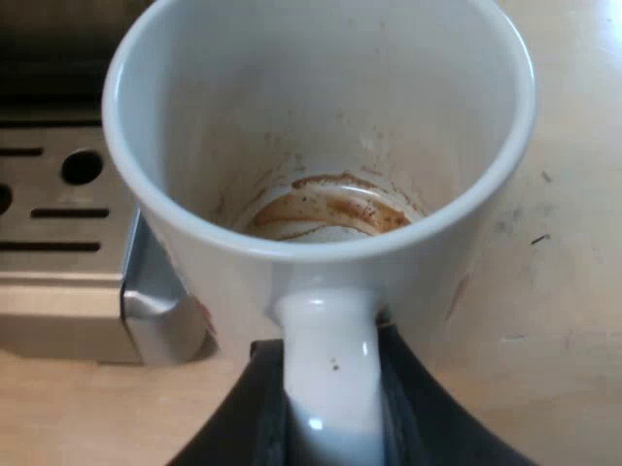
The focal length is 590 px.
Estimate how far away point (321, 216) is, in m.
0.194
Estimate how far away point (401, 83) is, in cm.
15.8
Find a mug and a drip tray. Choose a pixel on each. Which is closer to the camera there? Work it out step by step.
Mug: at (383, 112), depth ≈ 16.9 cm
Drip tray: at (91, 290), depth ≈ 23.6 cm
Compare the depths: 16.9 < 23.6
Answer: mug
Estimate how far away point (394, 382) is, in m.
0.090
